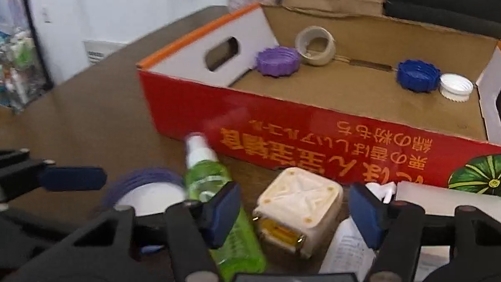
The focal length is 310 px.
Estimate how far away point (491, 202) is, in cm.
15.6
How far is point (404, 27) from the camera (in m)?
0.361
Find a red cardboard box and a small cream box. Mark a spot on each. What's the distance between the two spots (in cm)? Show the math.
Red cardboard box: pixel (342, 121), depth ≈ 19.1 cm
Small cream box: pixel (297, 208), depth ≈ 17.6 cm
Difference across the image ≈ 5.7 cm
Depth difference = 19.1 - 17.6 = 1.5 cm
Straight-line distance = sqrt(difference across the image^2 + depth difference^2) = sqrt(5.7^2 + 1.5^2) = 5.9 cm
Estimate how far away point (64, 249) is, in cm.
5.5
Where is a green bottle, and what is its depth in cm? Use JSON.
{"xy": [242, 254], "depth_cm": 15.4}
